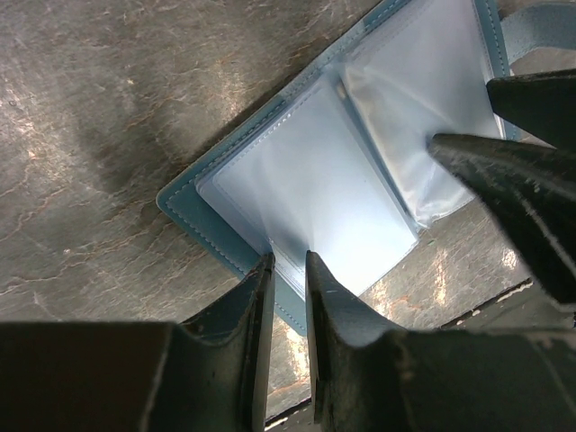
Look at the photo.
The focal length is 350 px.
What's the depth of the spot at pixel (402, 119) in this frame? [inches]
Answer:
about 5.8 inches
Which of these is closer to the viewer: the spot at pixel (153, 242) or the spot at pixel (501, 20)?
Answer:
the spot at pixel (153, 242)
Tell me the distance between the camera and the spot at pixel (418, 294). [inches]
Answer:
about 8.2 inches
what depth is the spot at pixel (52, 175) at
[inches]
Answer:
about 4.3 inches
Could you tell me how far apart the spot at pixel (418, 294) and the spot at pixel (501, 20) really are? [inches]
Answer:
about 5.8 inches
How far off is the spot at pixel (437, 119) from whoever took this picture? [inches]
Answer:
about 6.1 inches
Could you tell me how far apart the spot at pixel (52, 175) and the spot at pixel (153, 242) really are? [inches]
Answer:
about 1.5 inches
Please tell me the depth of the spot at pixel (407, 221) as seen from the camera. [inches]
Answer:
about 6.6 inches
